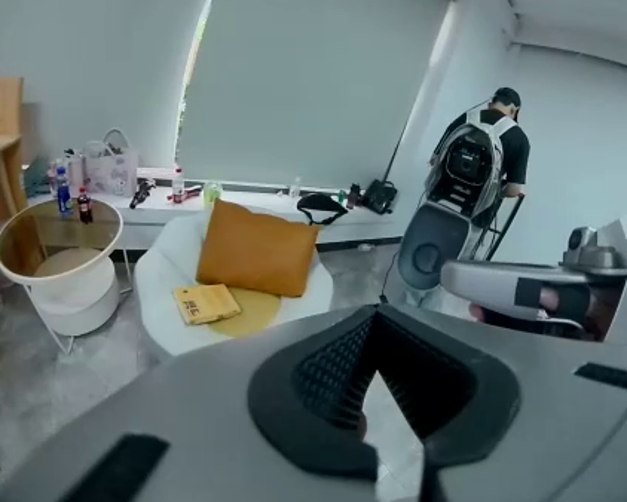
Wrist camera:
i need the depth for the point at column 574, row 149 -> 1.119 meters
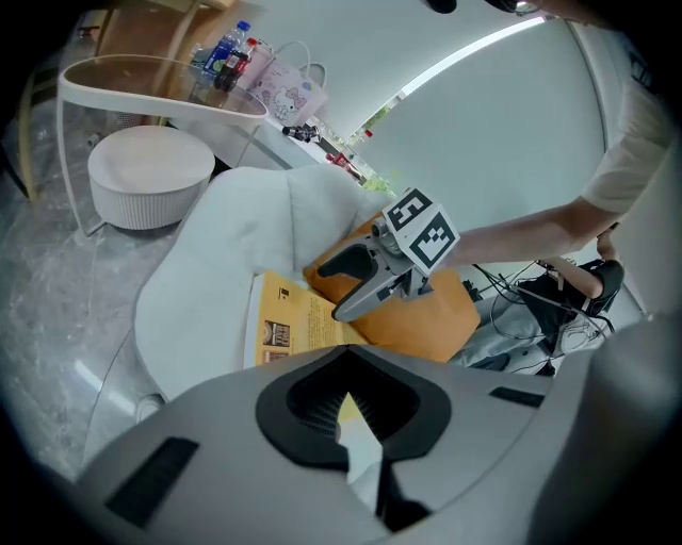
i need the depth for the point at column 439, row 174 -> 0.715 meters
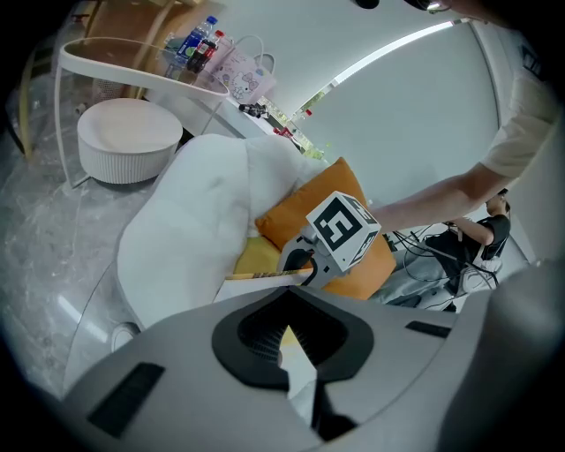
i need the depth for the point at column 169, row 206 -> 0.167 meters
